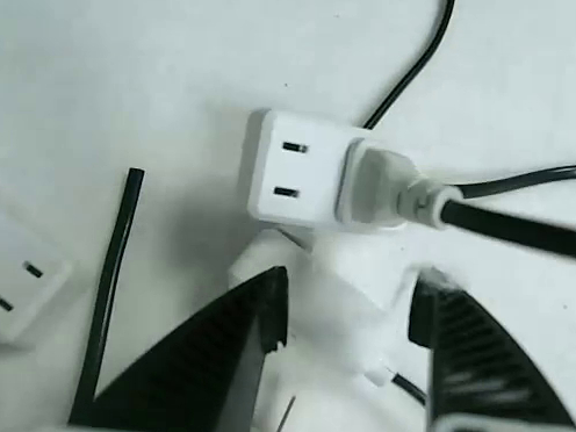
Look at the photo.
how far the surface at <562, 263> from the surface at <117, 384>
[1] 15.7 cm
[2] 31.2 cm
[1] 15.7 cm
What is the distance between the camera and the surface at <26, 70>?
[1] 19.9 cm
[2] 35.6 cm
[1] 19.9 cm
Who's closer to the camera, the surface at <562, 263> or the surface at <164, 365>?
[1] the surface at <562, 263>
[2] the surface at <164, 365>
[2] the surface at <164, 365>
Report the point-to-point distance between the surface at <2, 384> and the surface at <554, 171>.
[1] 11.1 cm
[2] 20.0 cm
[2] 20.0 cm
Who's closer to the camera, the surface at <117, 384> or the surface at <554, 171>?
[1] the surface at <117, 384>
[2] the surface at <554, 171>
[1] the surface at <117, 384>
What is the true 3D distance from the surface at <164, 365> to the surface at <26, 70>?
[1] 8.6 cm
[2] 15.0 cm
[2] 15.0 cm
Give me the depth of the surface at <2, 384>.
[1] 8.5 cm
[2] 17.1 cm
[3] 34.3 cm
[2] 17.1 cm
